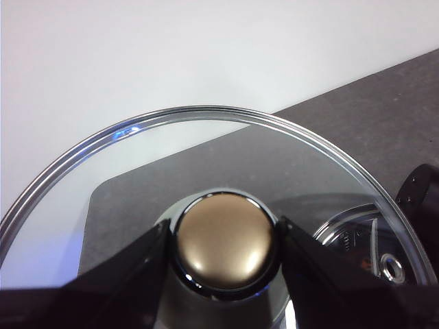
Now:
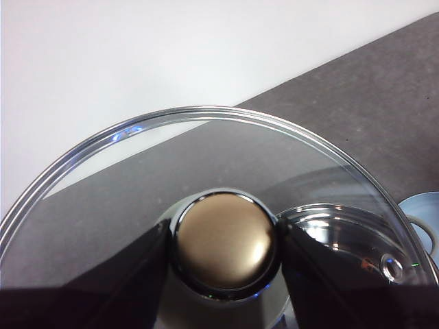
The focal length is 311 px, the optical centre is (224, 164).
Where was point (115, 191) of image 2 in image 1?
[187, 173]
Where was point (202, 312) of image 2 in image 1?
moved
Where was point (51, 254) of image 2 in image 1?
[129, 223]
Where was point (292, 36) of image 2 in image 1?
[376, 30]
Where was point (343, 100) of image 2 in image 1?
[429, 99]
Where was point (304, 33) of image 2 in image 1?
[390, 27]
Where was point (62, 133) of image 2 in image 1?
hidden
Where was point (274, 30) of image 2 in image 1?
[357, 23]
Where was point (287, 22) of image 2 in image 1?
[372, 15]
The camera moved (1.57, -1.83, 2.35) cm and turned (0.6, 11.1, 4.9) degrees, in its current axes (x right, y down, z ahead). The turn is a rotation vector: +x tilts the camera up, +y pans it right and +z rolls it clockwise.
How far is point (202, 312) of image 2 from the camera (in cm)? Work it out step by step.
Match in image 1: it moved, so can't triangulate
Depth by eye ≈ 13.2 cm
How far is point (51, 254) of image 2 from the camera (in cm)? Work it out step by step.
Match in image 1: (129, 223)
Lens distortion: small
Corrected for the turn = (129, 223) rotated by (-0.6, -11.1, -4.9) degrees = (64, 243)
Shift in x = 64 − 51 = 13 px
Pixels from centre = 64 − 224 = -160 px
Depth = (focal length × move right − pixels from centre × move ahead) / shift = (311 × 1.57 − (-160) × 2.35) / 13 = (488.27 − (-376)) / 13 = 864.27 / 13 = 66.5 cm
